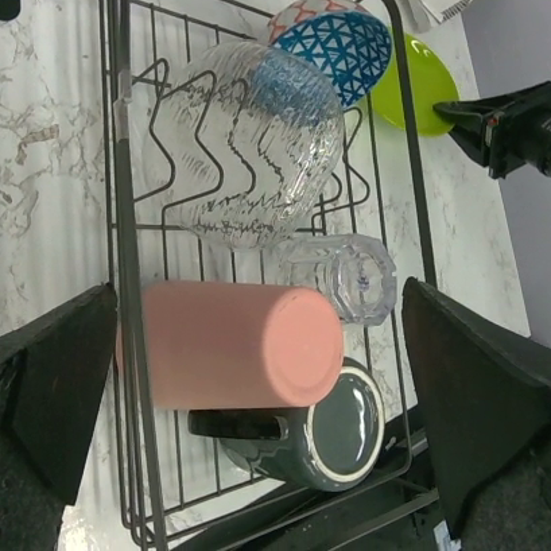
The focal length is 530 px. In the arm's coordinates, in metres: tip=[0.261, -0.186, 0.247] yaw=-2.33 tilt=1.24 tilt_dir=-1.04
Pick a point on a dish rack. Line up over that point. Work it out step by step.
Dish rack: pixel (177, 476)
Going straight down, the gripper lands at: (24, 336)
Gap right in the image ≈ 0.117 m
Gap up in the image ≈ -0.094 m
Image right, in the arm's axes = (cos(yaw), sin(yaw)) = (cos(-2.33), sin(-2.33)) = (-0.688, -0.725)
Image up, in the arm's axes = (-sin(yaw), cos(yaw)) = (0.725, -0.688)
Move = gap right × image right + gap up × image up = 0.117 × (-0.688, -0.725) + (-0.094) × (0.725, -0.688) = (-0.149, -0.020) m
New position = tip + move = (0.261, -0.186) + (-0.149, -0.020) = (0.112, -0.206) m
Length of the move = √((-0.149)² + (-0.020)²) = 0.150 m
Already lined up (within 0.02 m)? 0.150 ≥ 0.02, so no
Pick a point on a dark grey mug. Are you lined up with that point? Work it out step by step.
Dark grey mug: pixel (323, 446)
Going straight down, the gripper lands at: (24, 336)
Gap right in the image ≈ 0.154 m
Gap up in the image ≈ -0.066 m
Image right, in the arm's axes = (cos(yaw), sin(yaw)) = (cos(-2.33), sin(-2.33)) = (-0.688, -0.725)
Image up, in the arm's axes = (-sin(yaw), cos(yaw)) = (0.725, -0.688)
Move = gap right × image right + gap up × image up = 0.154 × (-0.688, -0.725) + (-0.066) × (0.725, -0.688) = (-0.154, -0.066) m
New position = tip + move = (0.261, -0.186) + (-0.154, -0.066) = (0.107, -0.252) m
Length of the move = √((-0.154)² + (-0.066)²) = 0.168 m
Lined up (within 0.02 m)? 0.168 ≥ 0.02, so no
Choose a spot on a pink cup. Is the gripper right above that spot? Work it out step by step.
Pink cup: pixel (231, 345)
Going straight down, the gripper lands at: (24, 336)
Gap right in the image ≈ 0.065 m
Gap up in the image ≈ -0.009 m
Image right, in the arm's axes = (cos(yaw), sin(yaw)) = (cos(-2.33), sin(-2.33)) = (-0.688, -0.725)
Image up, in the arm's axes = (-sin(yaw), cos(yaw)) = (0.725, -0.688)
Move = gap right × image right + gap up × image up = 0.065 × (-0.688, -0.725) + (-0.009) × (0.725, -0.688) = (-0.051, -0.041) m
New position = tip + move = (0.261, -0.186) + (-0.051, -0.041) = (0.210, -0.227) m
Length of the move = √((-0.051)² + (-0.041)²) = 0.065 m
Lined up (within 0.02 m)? 0.065 ≥ 0.02, so no
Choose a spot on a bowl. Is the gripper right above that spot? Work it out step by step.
Bowl: pixel (329, 31)
Going straight down, the gripper lands at: (24, 336)
Gap right in the image ≈ 0.159 m
Gap up in the image ≈ 0.222 m
Image right, in the arm's axes = (cos(yaw), sin(yaw)) = (cos(-2.33), sin(-2.33)) = (-0.688, -0.725)
Image up, in the arm's axes = (-sin(yaw), cos(yaw)) = (0.725, -0.688)
Move = gap right × image right + gap up × image up = 0.159 × (-0.688, -0.725) + 0.222 × (0.725, -0.688) = (0.052, -0.268) m
New position = tip + move = (0.261, -0.186) + (0.052, -0.268) = (0.313, -0.454) m
Length of the move = √(0.052² + (-0.268)²) = 0.273 m
Lined up (within 0.02 m)? 0.273 ≥ 0.02, so no
